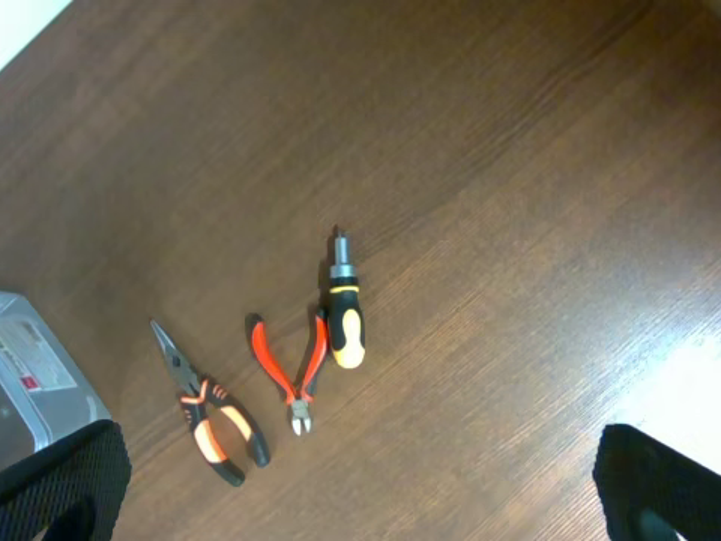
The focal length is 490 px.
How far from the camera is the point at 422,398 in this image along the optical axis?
16.39 inches

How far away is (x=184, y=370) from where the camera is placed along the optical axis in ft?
1.430

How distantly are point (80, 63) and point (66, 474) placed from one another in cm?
54.4

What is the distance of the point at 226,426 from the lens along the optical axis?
1.437 feet

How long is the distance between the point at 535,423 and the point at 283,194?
296 mm

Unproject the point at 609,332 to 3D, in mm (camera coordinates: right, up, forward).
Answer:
(205, -51, 401)

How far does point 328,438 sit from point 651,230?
324 mm

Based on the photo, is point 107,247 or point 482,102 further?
point 107,247

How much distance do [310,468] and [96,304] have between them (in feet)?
0.838

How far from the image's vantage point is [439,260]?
1.397 ft

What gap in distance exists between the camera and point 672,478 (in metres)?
0.073

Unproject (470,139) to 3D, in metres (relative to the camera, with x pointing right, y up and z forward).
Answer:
(0.098, 0.117, 0.432)

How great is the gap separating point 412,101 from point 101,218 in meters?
0.320

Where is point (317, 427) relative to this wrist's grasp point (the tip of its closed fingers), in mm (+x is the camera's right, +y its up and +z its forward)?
(-37, -103, 331)

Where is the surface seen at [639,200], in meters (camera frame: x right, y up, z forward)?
(0.234, 0.059, 0.407)

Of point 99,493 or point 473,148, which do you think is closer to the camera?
point 99,493

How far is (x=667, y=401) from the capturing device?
389 mm

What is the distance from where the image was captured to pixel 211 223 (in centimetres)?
45.9

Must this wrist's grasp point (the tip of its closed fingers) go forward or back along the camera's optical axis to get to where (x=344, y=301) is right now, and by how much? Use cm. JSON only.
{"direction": "forward", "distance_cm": 31.4}

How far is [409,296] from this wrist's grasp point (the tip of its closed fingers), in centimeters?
33.4

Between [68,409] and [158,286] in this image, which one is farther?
[158,286]

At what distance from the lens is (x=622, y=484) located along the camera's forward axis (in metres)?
0.086

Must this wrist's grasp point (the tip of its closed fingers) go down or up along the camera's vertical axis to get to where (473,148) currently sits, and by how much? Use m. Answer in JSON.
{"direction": "up", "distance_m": 0.143}

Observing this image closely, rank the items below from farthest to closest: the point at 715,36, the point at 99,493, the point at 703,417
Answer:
the point at 715,36 > the point at 703,417 > the point at 99,493

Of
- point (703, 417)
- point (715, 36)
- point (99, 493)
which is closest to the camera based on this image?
point (99, 493)

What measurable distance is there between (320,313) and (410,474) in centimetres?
15.6

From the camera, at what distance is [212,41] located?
1.569 feet
